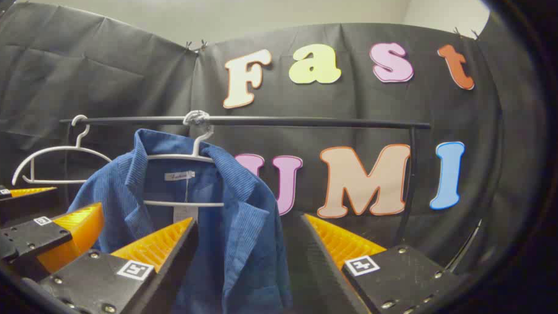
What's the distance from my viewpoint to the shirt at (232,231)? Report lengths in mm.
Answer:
314
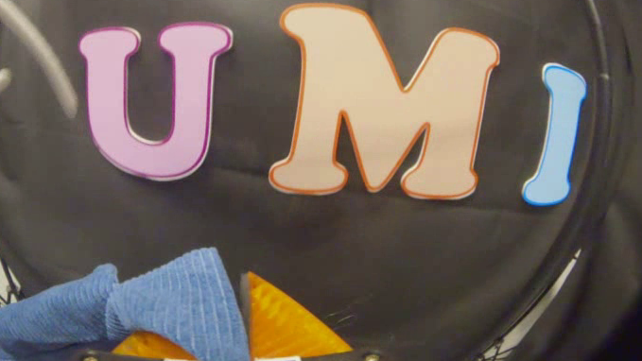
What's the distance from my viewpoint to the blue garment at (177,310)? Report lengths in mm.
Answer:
89
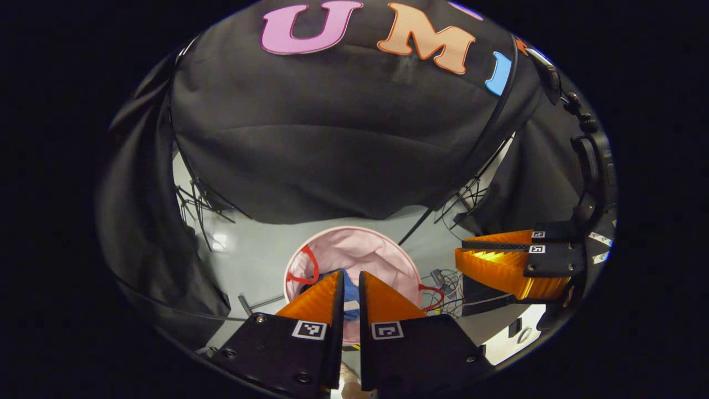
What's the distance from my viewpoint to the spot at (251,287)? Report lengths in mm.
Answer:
766
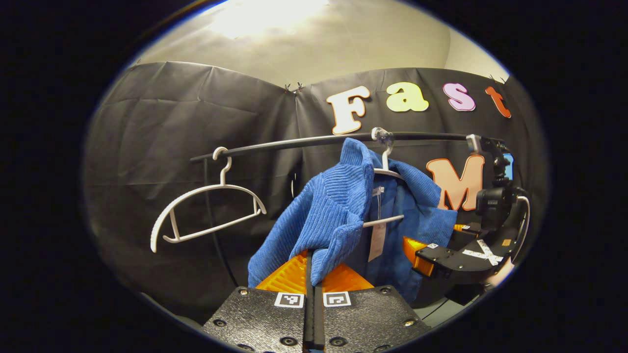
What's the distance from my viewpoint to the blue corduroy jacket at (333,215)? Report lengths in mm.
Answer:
138
